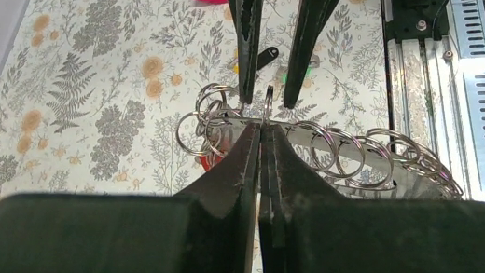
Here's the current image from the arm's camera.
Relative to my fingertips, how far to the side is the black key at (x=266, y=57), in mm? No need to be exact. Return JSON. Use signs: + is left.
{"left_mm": -2}

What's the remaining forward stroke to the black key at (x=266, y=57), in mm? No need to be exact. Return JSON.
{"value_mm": 301}

